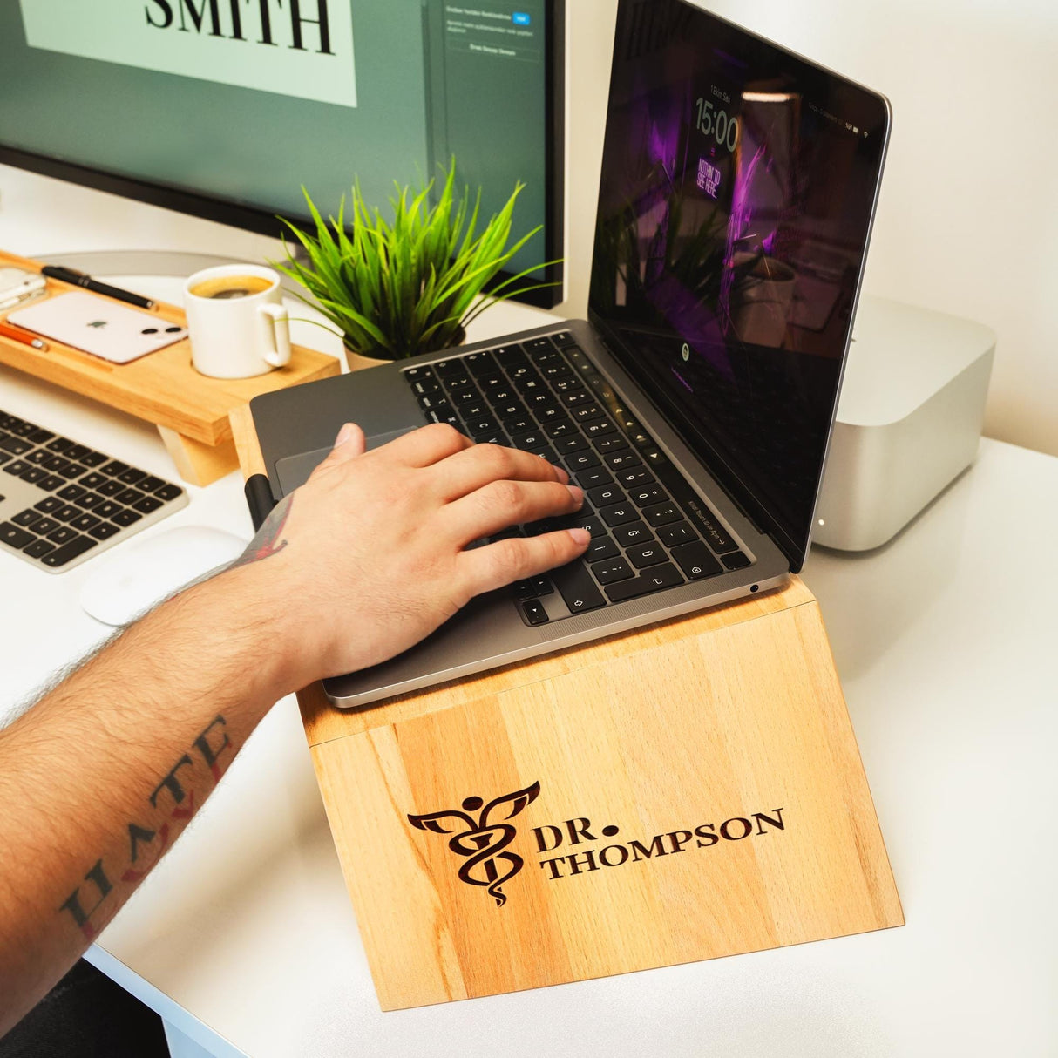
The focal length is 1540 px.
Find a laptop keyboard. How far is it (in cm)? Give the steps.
Pixel: (593, 458)
Opposite edges: (470, 354), (686, 582)
Span in pixels = √((686 − 470)² + (582 − 354)²) = 314 px
Actual span ≈ 17.1 cm
Distance from the camera = focal length × actual span / span in pixels = 1540 × 17.1 / 314 = 83.9 cm
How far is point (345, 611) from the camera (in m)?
0.73
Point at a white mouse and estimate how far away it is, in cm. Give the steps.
Pixel: (154, 570)
Opposite edges: (80, 604), (233, 534)
Span in pixels = √((233 − 80)² + (604 − 534)²) = 168 px
Actual span ≈ 9.9 cm
Distance from the camera = focal length × actual span / span in pixels = 1540 × 9.9 / 168 = 90.8 cm
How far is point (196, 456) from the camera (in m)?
1.01
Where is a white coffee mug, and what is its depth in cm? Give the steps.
Pixel: (237, 322)
Opposite edges: (220, 266), (252, 376)
Span in pixels = √((252 − 220)² + (376 − 266)²) = 115 px
Actual span ≈ 7.7 cm
Distance from the camera = focal length × actual span / span in pixels = 1540 × 7.7 / 115 = 103.1 cm
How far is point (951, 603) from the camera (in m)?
0.90
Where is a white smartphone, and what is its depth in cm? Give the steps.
Pixel: (98, 326)
Opposite edges: (11, 313), (186, 336)
Span in pixels = √((186 − 11)² + (336 − 313)²) = 177 px
Actual span ≈ 12.5 cm
Distance from the camera = focal length × actual span / span in pixels = 1540 × 12.5 / 177 = 108.8 cm
